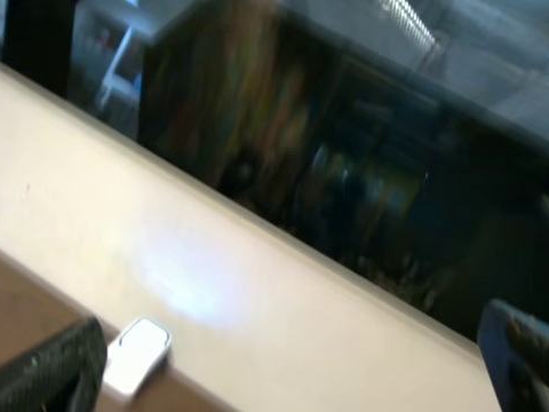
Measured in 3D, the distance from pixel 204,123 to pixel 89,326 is 0.869 metres.
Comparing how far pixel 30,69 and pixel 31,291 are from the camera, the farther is pixel 30,69.
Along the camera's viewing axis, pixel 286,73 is 0.907 metres out.
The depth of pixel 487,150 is 0.874 metres.
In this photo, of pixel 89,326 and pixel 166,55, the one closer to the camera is pixel 89,326.
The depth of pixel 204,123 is 0.916 metres.
